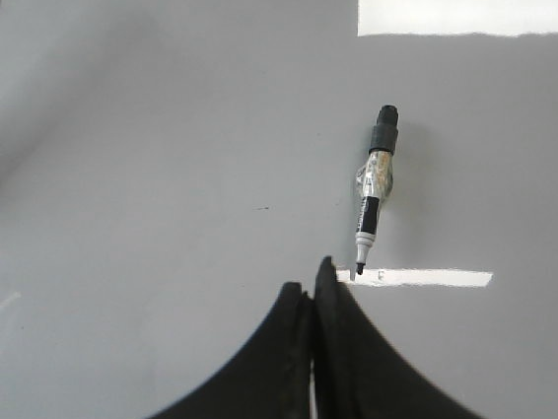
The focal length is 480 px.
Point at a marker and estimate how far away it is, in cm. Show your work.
Pixel: (376, 174)
Edges: (365, 264), (382, 107)
Apparent size = √((382 - 365)² + (264 - 107)²) = 158 px
Real size ≈ 12.6 cm
Distance from the camera = focal length × real size / apparent size = 480 × 12.6 / 158 = 38.3 cm
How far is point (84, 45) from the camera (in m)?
0.41
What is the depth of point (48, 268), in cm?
36.7
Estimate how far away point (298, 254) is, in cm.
37.8
